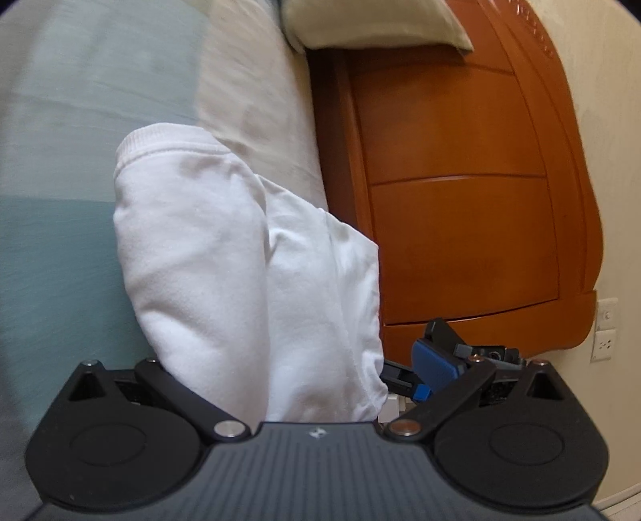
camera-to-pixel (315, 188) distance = 17.9 inches
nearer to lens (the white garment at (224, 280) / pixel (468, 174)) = the white garment at (224, 280)
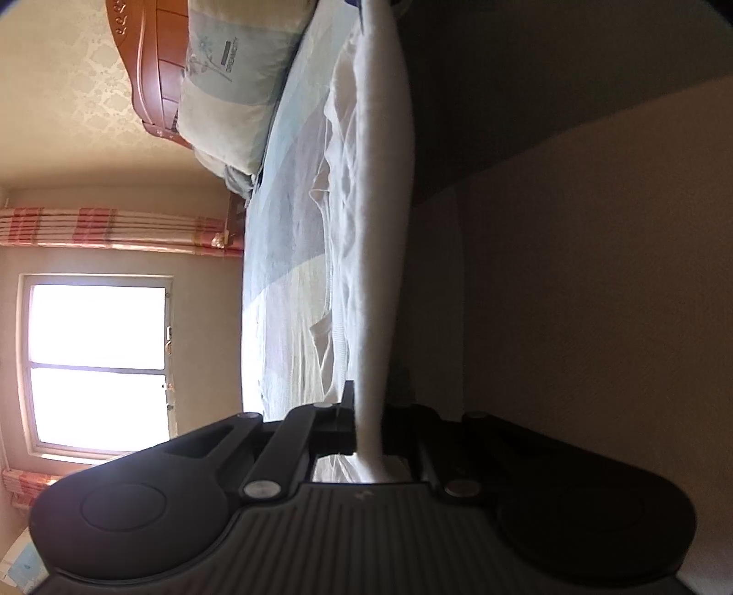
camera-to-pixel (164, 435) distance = 87.3 inches
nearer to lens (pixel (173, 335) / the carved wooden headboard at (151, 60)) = the carved wooden headboard at (151, 60)
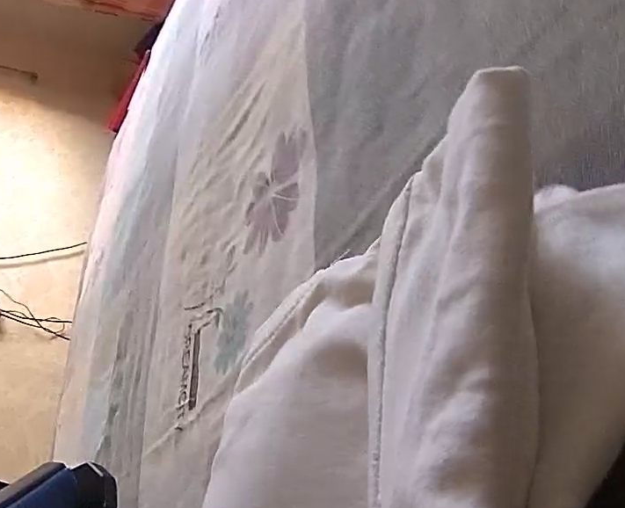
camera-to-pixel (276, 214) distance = 18.1 inches
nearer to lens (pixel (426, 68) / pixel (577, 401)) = pixel (577, 401)
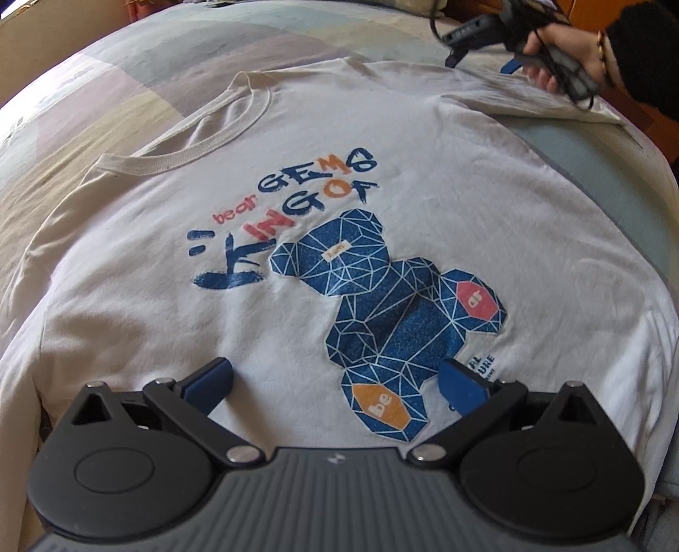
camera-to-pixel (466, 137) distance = 9.3 inches
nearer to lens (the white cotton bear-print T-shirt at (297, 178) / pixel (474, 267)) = pixel (474, 267)
